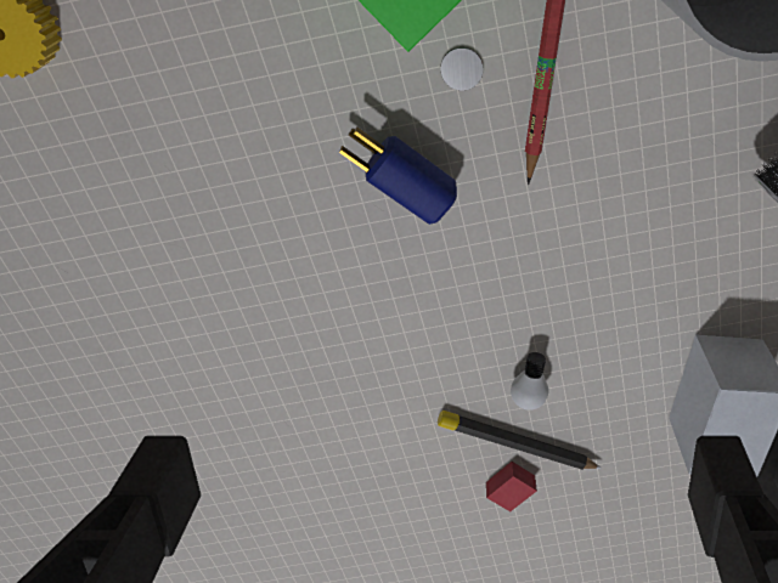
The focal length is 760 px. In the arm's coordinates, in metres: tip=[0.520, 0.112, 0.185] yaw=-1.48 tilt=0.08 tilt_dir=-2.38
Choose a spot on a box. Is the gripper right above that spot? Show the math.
Box: pixel (729, 396)
Where the gripper would land: (447, 48)
Error right in the picture ~ 0.154 m
Error up in the picture ~ -0.185 m
Picture right, in the arm's axes = (cos(yaw), sin(yaw)) = (cos(-1.48), sin(-1.48)) = (0.091, -0.996)
Picture up, in the arm's axes = (-sin(yaw), cos(yaw)) = (0.996, 0.091)
Move = error right * picture right + error up * picture up = 0.154 * (0.091, -0.996) + (-0.185) * (0.996, 0.091) = (-0.170, -0.170) m
New position = tip + move = (0.520, 0.112) + (-0.170, -0.170) = (0.350, -0.058) m
Length of the move = sqrt((-0.170)**2 + (-0.170)**2) = 0.240 m
Lined up (within 0.02 m)? 0.240 >= 0.02, so no
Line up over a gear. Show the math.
Gear: pixel (16, 37)
Where the gripper would land: (447, 48)
Error right in the picture ~ -0.195 m
Error up in the picture ~ 0.013 m
Picture right, in the arm's axes = (cos(yaw), sin(yaw)) = (cos(-1.48), sin(-1.48)) = (0.091, -0.996)
Picture up, in the arm's axes = (-sin(yaw), cos(yaw)) = (0.996, 0.091)
Move = error right * picture right + error up * picture up = -0.195 * (0.091, -0.996) + 0.013 * (0.996, 0.091) = (-0.005, 0.195) m
New position = tip + move = (0.520, 0.112) + (-0.005, 0.195) = (0.515, 0.307) m
Length of the move = sqrt((-0.005)**2 + 0.195**2) = 0.195 m
Lined up to begin with (within 0.02 m)? 0.195 >= 0.02, so no
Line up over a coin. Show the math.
Coin: pixel (461, 68)
Where the gripper would land: (447, 48)
Error right in the picture ~ 0.006 m
Error up in the picture ~ -0.010 m
Picture right, in the arm's axes = (cos(yaw), sin(yaw)) = (cos(-1.48), sin(-1.48)) = (0.091, -0.996)
Picture up, in the arm's axes = (-sin(yaw), cos(yaw)) = (0.996, 0.091)
Move = error right * picture right + error up * picture up = 0.006 * (0.091, -0.996) + (-0.010) * (0.996, 0.091) = (-0.009, -0.007) m
New position = tip + move = (0.520, 0.112) + (-0.009, -0.007) = (0.511, 0.105) m
Length of the move = sqrt((-0.009)**2 + (-0.007)**2) = 0.011 m
Lined up to begin with (within 0.02 m)? 0.011 < 0.02, so yes
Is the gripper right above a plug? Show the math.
Plug: pixel (405, 176)
Where the gripper would land: (447, 48)
Error right in the picture ~ -0.023 m
Error up in the picture ~ -0.055 m
Picture right, in the arm's axes = (cos(yaw), sin(yaw)) = (cos(-1.48), sin(-1.48)) = (0.091, -0.996)
Picture up, in the arm's axes = (-sin(yaw), cos(yaw)) = (0.996, 0.091)
Move = error right * picture right + error up * picture up = -0.023 * (0.091, -0.996) + (-0.055) * (0.996, 0.091) = (-0.057, 0.018) m
New position = tip + move = (0.520, 0.112) + (-0.057, 0.018) = (0.463, 0.130) m
Length of the move = sqrt((-0.057)**2 + 0.018**2) = 0.060 m
Lined up (within 0.02 m)? 0.060 >= 0.02, so no
